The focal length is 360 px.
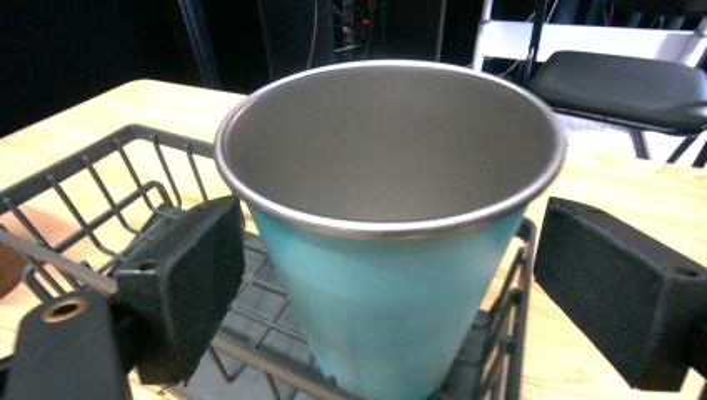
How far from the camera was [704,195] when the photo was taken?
0.987 feet

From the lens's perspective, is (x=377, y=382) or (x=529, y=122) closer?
(x=529, y=122)

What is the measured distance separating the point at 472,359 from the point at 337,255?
12.8 cm

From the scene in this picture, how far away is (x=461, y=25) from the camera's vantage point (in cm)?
175.1

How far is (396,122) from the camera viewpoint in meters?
0.132

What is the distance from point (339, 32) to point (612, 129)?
129.6 centimetres

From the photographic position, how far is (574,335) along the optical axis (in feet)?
0.690

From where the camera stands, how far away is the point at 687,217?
281 millimetres

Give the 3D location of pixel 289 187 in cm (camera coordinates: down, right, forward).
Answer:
(-0.5, -2.1, 12.4)

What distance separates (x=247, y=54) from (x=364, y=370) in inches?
58.73

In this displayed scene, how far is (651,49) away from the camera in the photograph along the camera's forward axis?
1.341 metres

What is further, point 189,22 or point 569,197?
point 189,22

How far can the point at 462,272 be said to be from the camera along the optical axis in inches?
3.06

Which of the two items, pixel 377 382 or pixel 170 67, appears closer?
pixel 377 382

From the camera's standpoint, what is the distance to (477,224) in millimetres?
65

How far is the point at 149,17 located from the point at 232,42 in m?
0.283

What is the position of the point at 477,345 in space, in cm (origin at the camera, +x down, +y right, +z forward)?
(6.9, 6.0, 17.2)

